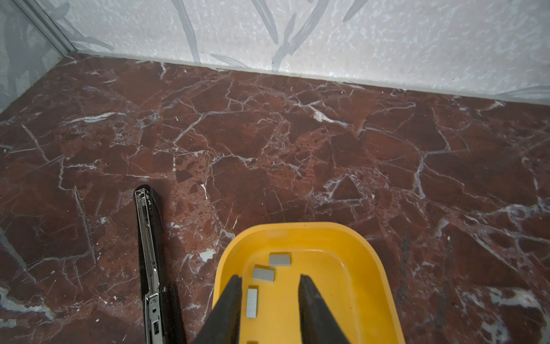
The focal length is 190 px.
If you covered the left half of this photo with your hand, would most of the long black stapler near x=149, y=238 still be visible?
No
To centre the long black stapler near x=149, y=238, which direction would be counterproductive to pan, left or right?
Right
